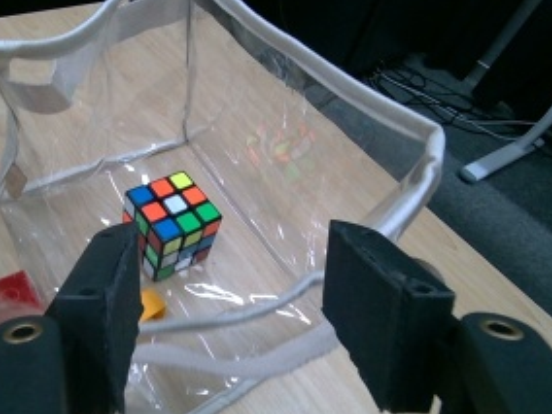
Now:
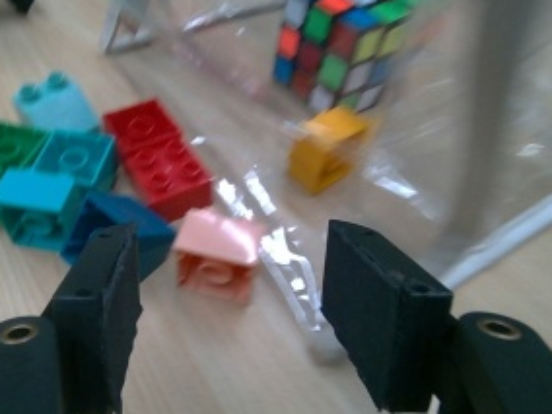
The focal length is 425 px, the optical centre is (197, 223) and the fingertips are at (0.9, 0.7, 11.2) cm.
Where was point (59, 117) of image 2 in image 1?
out of view
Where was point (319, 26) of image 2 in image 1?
[143, 226]
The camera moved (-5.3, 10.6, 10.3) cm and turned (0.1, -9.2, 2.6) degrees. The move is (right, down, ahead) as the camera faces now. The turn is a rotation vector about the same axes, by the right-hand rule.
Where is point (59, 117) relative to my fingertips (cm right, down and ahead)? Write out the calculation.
In image 1: out of view, so can't triangulate
Depth ≈ 21.7 cm
Right of the camera = (x − centre x) × depth ÷ focal length = (59 − 197) × 21.7 ÷ 425 = -7.0 cm
Down from the camera = (y − centre y) × depth ÷ focal length = (117 − 223) × 21.7 ÷ 425 = -5.4 cm
Offset = (right, down, depth) − fingertips = (-7.0, -5.4, 21.7) − (0.9, 0.7, 11.2) = (-7.9, -6.1, 10.5) cm
Would the fingertips close on that exact spot? no
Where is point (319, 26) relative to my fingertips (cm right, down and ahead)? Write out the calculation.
In image 1: (143, 226)
Lens distortion: small
Corrected for the turn = (143, 226) rotated by (-0.1, 9.2, -2.6) degrees = (212, 228)
Disparity in y = 228 − 26 = 202 px
Pixels from centre = 228 − 223 = 5 px
Depth = (focal length × move down − pixels from centre × move ahead) ÷ disparity = (425 × 10.6 − 5 × 10.3) ÷ 202 = (4505 − 51.5) ÷ 202 = 4453.5 ÷ 202 = 22.0 cm
Right of the camera = (x − centre x) × depth ÷ focal length = (319 − 197) × 22.0 ÷ 425 = 6.3 cm
Down from the camera = (y − centre y) × depth ÷ focal length = (26 − 223) × 22.0 ÷ 425 = -10.2 cm
Offset = (right, down, depth) − fingertips = (6.3, -10.2, 22.0) − (0.9, 0.7, 11.2) = (5.4, -10.9, 10.8) cm
Would the fingertips close on that exact spot? no
